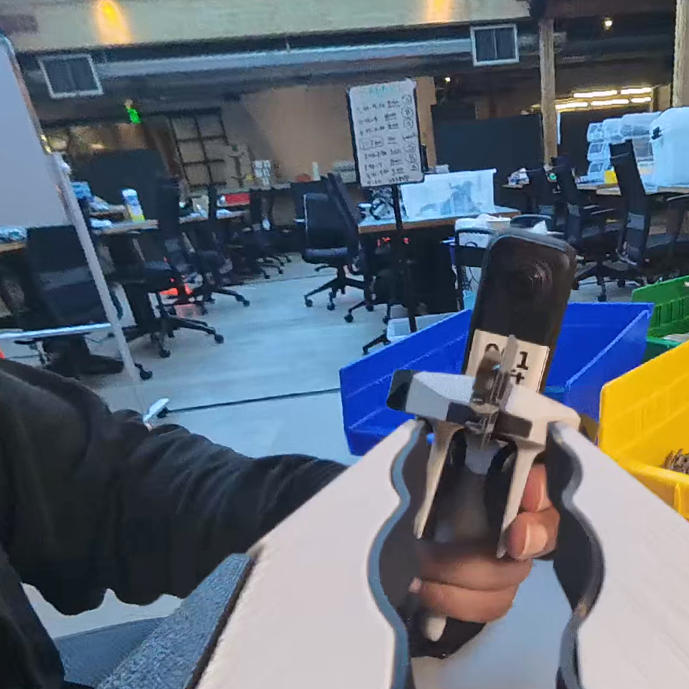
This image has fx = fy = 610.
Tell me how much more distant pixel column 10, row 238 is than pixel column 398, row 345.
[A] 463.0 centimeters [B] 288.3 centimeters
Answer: [B] 288.3 centimeters
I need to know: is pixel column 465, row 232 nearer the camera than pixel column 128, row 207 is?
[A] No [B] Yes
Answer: [B] Yes
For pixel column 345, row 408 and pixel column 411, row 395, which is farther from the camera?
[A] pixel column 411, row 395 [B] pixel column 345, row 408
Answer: [B] pixel column 345, row 408
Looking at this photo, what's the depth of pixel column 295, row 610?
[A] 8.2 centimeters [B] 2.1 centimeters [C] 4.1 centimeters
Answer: [A] 8.2 centimeters
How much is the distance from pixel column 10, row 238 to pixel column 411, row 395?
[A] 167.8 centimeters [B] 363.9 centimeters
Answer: [B] 363.9 centimeters
